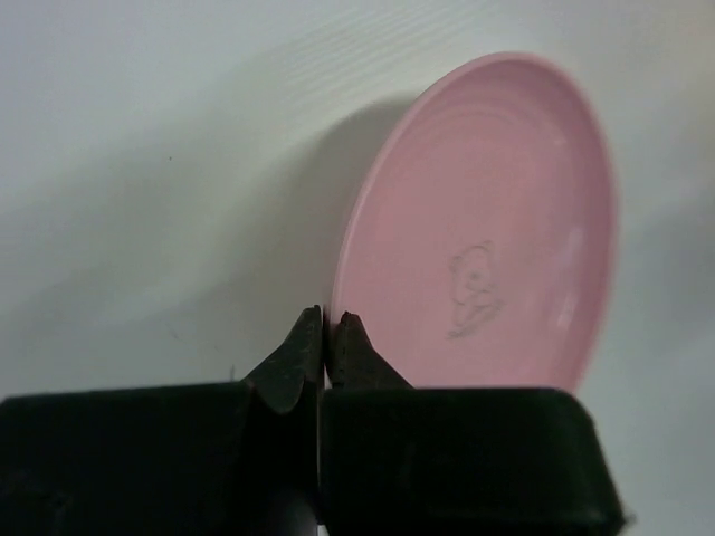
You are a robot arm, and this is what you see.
* **the surface at 280,257 to the surface at 200,193 dist:** 5.1 centimetres
* **lens-to-pink plate near 492,223 distance:** 20.8 centimetres
* **range to the surface at 487,30:** 23.1 centimetres
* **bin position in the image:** Not in view
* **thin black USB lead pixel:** Not in view
